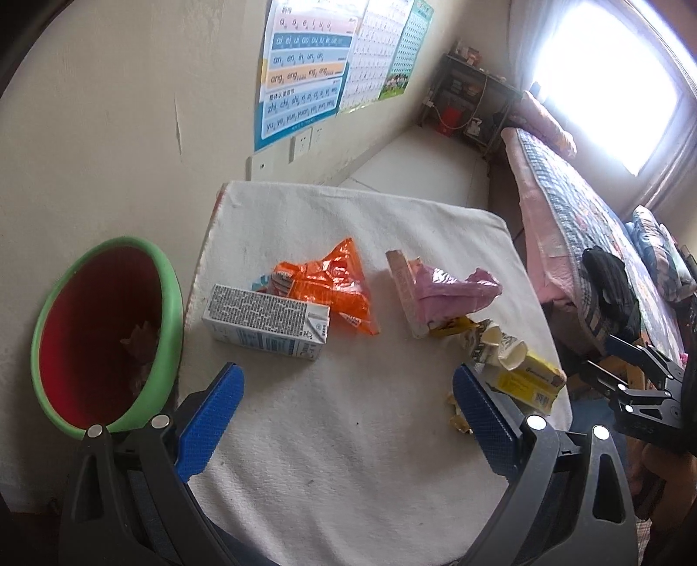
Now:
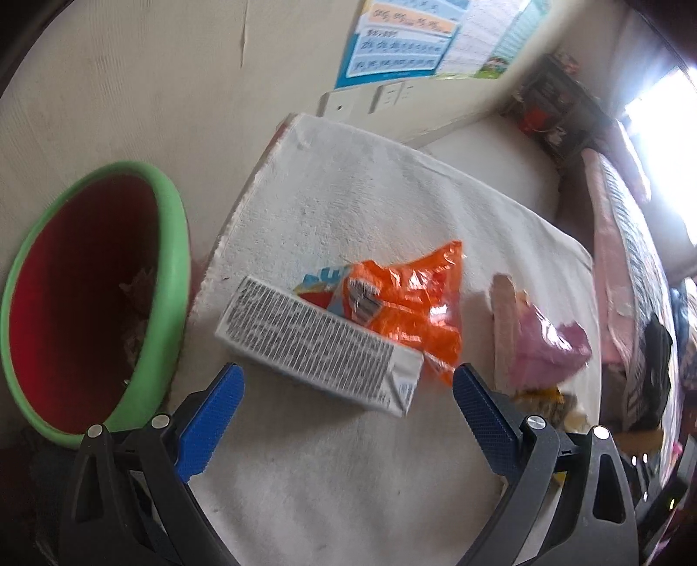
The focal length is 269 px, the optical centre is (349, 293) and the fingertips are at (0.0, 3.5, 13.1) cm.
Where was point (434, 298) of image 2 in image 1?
[336, 276]
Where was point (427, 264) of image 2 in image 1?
[329, 258]
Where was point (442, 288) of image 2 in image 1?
[347, 272]
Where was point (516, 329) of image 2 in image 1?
[412, 284]
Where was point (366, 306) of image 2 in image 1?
[284, 284]
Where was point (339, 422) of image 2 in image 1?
[295, 374]
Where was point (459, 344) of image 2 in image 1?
[367, 304]
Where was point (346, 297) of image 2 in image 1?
[273, 284]
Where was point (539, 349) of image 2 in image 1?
[432, 290]
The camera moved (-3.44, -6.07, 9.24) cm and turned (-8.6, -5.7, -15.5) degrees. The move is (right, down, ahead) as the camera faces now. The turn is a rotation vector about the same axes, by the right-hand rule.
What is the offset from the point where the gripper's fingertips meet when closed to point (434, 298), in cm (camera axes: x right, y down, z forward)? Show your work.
Same point in image 1: (336, 276)
Lens distortion: small
Corrected for the turn = (336, 276) rotated by (8.6, 5.7, 15.5) degrees = (373, 236)
Parallax in y = 236 − 298 = -62 px
Pixels from centre = 236 − 293 = -57 px
Depth = (focal length × move down − pixels from centre × move ahead) ÷ parallax = (269 × (-6.07) − (-57) × 9.24) ÷ (-62) = (-1632.83 − (-526.68)) ÷ (-62) = -1106.15 ÷ (-62) = 17.8 cm
Right of the camera ≈ 5.8 cm
Down from the camera ≈ 0.3 cm
From the fingertips = (right, down, depth) − fingertips = (5.8, 0.3, 17.8) − (0.0, 3.5, 13.1) = (5.8, -3.2, 4.7) cm
Between the fingers? no
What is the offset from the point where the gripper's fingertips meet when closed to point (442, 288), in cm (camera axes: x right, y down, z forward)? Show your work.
Same point in image 1: (347, 272)
Lens distortion: too large to triangulate
Depth ≈ 19.2 cm
Right of the camera ≈ 7.0 cm
Down from the camera ≈ -0.3 cm
From the fingertips = (right, down, depth) − fingertips = (7.0, -0.3, 19.2) − (0.0, 3.5, 13.1) = (7.0, -3.8, 6.1) cm
Between the fingers? no
